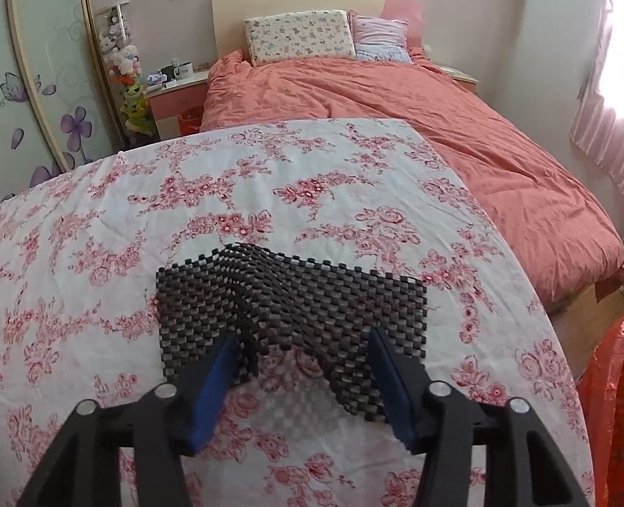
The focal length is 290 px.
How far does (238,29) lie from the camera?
1.40 m

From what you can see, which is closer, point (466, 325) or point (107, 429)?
point (107, 429)

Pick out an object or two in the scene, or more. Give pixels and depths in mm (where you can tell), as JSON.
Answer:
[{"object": "black mesh mat", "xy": [291, 307]}, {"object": "coral duvet", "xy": [398, 112], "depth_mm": 971}]

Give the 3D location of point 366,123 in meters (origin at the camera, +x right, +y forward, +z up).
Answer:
(0.058, 0.280, 0.138)

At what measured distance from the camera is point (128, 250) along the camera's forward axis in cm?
16.2

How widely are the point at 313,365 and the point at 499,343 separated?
0.10 metres

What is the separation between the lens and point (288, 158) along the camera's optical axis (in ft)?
0.74

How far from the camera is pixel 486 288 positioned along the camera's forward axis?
5.80 inches

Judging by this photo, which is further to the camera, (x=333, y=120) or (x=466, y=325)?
(x=333, y=120)

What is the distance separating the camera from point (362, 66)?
1408mm

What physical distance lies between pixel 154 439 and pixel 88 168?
0.33m

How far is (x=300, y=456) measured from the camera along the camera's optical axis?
0.09 m

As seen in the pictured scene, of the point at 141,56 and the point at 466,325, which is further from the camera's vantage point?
the point at 141,56

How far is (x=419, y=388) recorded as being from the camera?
7.6 centimetres

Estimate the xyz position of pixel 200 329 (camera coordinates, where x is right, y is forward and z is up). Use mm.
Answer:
(-52, 124, -36)

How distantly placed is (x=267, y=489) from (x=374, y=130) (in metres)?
0.30

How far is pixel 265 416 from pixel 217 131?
267 millimetres

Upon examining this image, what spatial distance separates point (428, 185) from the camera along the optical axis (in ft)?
0.69
